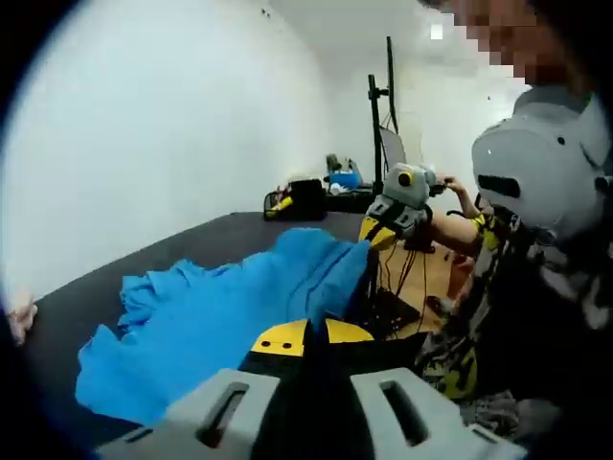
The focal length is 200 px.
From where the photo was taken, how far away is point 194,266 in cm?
29.0

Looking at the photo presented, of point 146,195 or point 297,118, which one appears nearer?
point 146,195

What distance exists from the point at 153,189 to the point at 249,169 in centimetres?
58.1

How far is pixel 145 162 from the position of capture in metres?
0.49

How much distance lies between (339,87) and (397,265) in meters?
2.25

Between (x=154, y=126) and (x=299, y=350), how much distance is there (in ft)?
2.63

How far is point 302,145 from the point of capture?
5.361 ft

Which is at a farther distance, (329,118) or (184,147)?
(329,118)

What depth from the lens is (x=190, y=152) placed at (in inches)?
26.37

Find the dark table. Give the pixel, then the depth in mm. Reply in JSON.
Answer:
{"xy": [192, 234], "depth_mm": 637}

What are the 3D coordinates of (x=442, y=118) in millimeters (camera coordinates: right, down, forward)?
(1560, -1334, 1763)

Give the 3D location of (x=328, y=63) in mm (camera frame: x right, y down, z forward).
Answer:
(225, -2190, 1991)

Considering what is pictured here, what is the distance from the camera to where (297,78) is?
1.42m

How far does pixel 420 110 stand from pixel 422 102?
134 mm

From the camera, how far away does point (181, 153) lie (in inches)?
24.79

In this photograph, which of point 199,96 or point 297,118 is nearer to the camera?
point 199,96

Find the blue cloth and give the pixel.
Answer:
[221,311]

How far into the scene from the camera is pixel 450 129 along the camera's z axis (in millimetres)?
1757

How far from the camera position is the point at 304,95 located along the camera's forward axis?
1.57 meters
